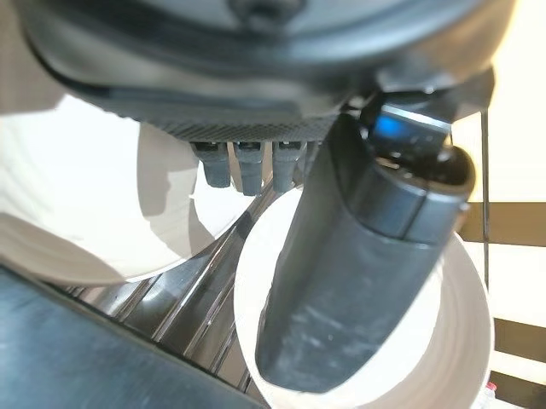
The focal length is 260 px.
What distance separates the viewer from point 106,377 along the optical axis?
105mm

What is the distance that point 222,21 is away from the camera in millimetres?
40

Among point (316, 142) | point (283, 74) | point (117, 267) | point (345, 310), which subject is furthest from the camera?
point (117, 267)

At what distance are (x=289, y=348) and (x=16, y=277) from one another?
0.101 metres

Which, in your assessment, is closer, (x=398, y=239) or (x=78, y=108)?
(x=398, y=239)

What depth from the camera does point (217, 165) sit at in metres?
0.129

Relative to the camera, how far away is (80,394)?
96 millimetres

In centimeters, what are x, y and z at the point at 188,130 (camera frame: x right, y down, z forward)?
(-2.8, -2.5, 7.4)

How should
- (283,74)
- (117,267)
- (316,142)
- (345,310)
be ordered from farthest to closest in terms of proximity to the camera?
(117,267)
(316,142)
(345,310)
(283,74)

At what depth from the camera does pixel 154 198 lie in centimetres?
15.7

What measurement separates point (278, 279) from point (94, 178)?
0.116 metres

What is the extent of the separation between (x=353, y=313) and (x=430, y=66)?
0.057m

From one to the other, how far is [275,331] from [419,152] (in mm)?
65

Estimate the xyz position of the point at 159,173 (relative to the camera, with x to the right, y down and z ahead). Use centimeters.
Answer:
(-7.6, -2.6, 15.7)

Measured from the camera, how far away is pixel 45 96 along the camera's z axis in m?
0.108

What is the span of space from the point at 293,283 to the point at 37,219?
11.9 cm

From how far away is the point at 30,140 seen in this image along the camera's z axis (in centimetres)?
10.9

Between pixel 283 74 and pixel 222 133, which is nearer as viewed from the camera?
pixel 283 74

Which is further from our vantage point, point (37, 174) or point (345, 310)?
point (37, 174)

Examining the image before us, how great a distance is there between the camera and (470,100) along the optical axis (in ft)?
0.168

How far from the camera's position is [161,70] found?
47 millimetres

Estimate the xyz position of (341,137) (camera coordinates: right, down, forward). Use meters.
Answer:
(0.013, -0.018, 0.057)

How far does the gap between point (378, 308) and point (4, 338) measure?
119mm
